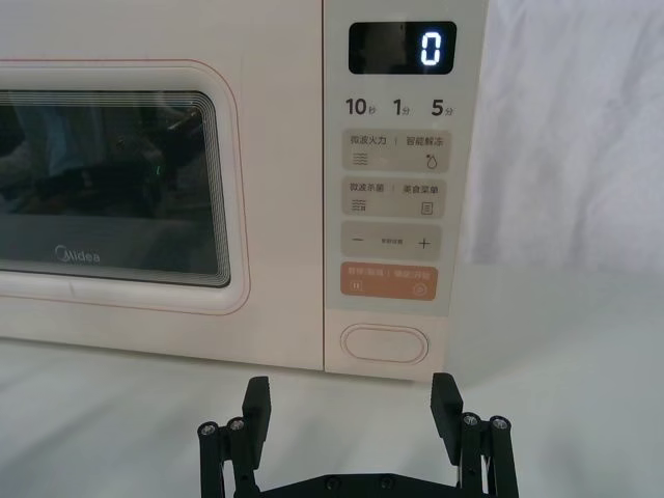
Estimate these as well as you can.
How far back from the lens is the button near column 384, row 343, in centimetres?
The button near column 384, row 343 lies at roughly 27.0 cm from the camera.
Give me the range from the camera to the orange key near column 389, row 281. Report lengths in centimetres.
From where the picture was taken, the orange key near column 389, row 281 is about 25.2 cm away.
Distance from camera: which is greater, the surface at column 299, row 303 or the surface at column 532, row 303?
Between the surface at column 299, row 303 and the surface at column 532, row 303, the greater distance from the camera belongs to the surface at column 532, row 303.
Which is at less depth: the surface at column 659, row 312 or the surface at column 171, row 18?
Of the two, the surface at column 659, row 312 and the surface at column 171, row 18, the one nearest the camera is the surface at column 171, row 18.
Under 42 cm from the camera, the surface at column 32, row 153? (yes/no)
Yes
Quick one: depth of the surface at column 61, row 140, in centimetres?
As far as I can tell, the surface at column 61, row 140 is 25.3 cm from the camera.
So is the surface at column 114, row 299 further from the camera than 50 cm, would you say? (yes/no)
No
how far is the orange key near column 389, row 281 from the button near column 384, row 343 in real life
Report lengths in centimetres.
The real-world distance between the button near column 384, row 343 and the orange key near column 389, row 281 is approximately 4.6 cm.
